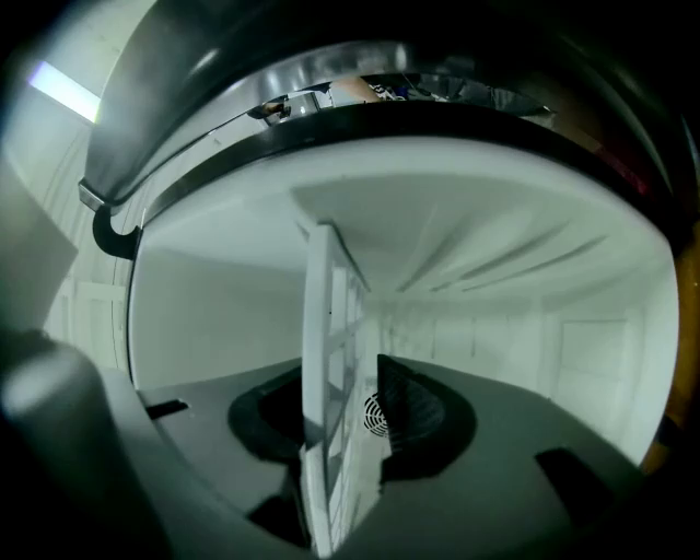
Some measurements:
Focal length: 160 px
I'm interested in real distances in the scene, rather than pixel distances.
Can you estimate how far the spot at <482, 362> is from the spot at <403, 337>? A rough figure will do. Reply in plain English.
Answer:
Roughly 14 centimetres in a straight line.
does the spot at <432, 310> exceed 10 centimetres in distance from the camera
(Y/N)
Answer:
Y
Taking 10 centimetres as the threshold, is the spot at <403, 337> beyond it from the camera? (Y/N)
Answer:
Y
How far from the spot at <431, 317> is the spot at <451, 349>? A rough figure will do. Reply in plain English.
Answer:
roughly 6 centimetres
